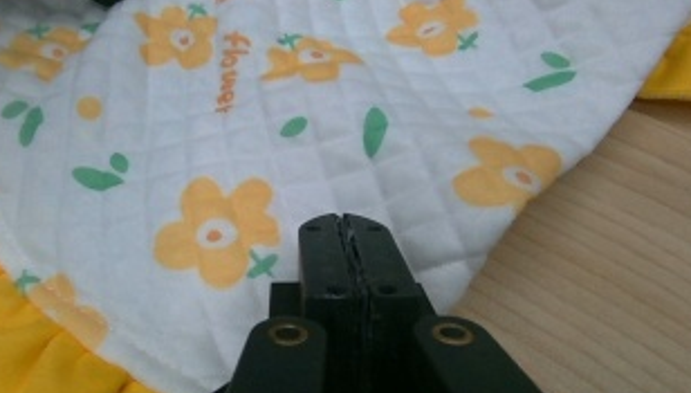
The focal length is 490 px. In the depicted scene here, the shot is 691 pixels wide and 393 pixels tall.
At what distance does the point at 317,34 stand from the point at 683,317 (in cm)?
12.1

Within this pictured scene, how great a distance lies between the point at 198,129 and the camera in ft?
0.430

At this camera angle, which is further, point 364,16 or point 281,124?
point 364,16

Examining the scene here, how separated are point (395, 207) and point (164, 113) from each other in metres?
0.077

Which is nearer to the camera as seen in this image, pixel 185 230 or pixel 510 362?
pixel 510 362

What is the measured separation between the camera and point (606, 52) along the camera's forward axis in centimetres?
14.3

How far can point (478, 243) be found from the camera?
9.5 cm

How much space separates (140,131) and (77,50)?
0.046 m

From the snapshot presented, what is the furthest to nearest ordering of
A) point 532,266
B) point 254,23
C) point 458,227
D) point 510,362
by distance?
point 254,23, point 532,266, point 458,227, point 510,362

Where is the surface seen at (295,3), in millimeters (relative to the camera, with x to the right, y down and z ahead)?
(-17, -62, 160)

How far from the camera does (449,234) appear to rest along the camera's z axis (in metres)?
0.093

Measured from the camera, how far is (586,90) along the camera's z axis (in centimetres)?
13.9

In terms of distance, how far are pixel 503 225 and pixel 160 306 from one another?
0.258ft

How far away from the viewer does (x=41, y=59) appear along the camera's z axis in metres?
0.150

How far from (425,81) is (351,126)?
33mm

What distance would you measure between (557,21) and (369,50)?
0.178ft

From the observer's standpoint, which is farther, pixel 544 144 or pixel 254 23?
pixel 254 23

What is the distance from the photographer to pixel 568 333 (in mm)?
114

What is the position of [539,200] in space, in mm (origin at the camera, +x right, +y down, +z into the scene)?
(51, 1, 134)

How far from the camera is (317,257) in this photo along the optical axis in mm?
85

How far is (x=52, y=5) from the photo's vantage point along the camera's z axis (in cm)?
17.4

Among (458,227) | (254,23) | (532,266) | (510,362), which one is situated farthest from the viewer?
(254,23)

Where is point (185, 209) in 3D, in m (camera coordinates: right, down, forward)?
(-0.039, 0.003, 0.115)
